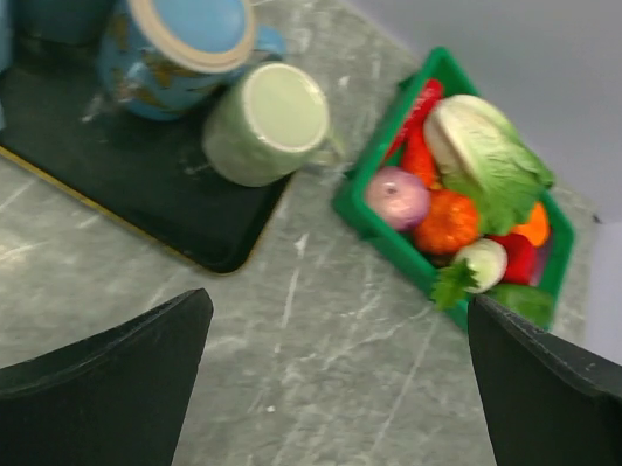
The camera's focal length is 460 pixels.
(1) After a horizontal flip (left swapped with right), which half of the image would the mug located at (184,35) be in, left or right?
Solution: Right.
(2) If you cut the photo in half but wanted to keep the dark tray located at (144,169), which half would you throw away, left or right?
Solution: Right.
